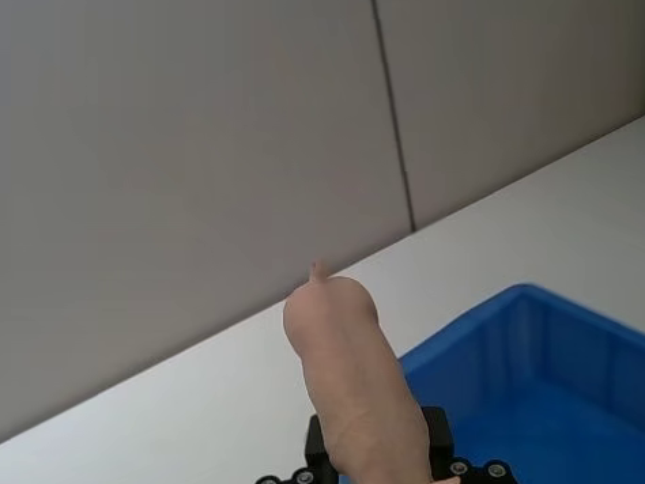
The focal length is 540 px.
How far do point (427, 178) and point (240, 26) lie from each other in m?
0.25

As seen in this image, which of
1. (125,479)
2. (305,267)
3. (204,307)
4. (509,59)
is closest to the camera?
(125,479)

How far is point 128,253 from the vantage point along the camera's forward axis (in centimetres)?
44.8

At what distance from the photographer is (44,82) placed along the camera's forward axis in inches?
15.06

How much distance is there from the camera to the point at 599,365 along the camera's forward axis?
1.002 feet

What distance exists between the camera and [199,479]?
358 millimetres

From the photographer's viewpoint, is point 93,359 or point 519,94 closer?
point 93,359

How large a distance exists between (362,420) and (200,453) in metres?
0.27

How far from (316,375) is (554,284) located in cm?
34.8

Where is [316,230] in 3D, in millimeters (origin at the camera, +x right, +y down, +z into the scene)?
(-5, -11, 529)

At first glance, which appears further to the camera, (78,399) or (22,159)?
(78,399)

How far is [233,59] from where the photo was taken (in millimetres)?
439

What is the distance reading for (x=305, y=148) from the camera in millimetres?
495

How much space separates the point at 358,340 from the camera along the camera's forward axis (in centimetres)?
16.1

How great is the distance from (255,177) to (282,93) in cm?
7.7

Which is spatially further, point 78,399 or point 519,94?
point 519,94

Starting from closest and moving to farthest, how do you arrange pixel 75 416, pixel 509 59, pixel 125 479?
1. pixel 125 479
2. pixel 75 416
3. pixel 509 59

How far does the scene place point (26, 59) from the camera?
0.37 metres

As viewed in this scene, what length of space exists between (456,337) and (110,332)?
0.30 metres

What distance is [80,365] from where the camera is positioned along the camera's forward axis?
45.5cm

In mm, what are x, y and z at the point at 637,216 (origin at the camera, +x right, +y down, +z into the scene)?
(311, -25, 506)

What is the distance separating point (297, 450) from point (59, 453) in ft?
0.60

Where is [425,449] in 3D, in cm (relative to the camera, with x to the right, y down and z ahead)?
(3.0, 6.0, 15.3)
